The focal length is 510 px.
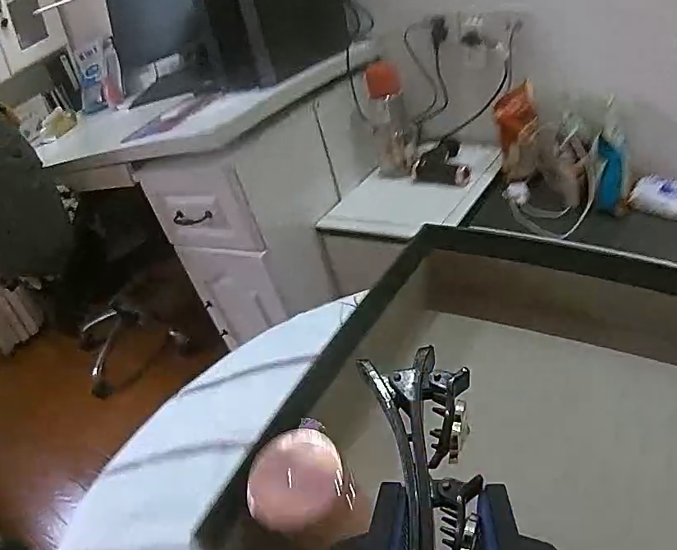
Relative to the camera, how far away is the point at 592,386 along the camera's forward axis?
9.84 inches

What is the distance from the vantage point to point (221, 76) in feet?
3.266

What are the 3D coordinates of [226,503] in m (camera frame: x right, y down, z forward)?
(-0.052, 0.096, 0.201)

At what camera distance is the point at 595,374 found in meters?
0.256

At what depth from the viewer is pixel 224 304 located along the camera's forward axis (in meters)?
1.158

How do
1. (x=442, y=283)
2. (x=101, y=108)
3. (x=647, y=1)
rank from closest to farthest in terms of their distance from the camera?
(x=442, y=283) → (x=647, y=1) → (x=101, y=108)

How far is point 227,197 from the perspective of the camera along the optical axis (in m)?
0.898

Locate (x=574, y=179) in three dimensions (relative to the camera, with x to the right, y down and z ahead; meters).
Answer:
(0.450, -0.204, 0.910)

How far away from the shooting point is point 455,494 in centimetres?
11.1

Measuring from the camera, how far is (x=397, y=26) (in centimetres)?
109.7

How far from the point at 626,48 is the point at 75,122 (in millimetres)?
1784

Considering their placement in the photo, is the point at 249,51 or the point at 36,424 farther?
the point at 36,424

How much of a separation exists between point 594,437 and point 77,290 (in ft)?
4.504

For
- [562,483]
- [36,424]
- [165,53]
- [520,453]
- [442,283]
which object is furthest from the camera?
[36,424]

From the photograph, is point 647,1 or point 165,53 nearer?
point 647,1

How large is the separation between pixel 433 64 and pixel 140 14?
34.01 inches

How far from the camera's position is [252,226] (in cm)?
93.7

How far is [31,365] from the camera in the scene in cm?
182.1

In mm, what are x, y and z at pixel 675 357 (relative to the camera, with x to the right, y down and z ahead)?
(194, 42, 244)

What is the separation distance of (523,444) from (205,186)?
80.0cm

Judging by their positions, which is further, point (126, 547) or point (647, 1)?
point (647, 1)

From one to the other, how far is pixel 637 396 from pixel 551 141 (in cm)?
87.2

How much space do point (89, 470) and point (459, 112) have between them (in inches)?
54.00
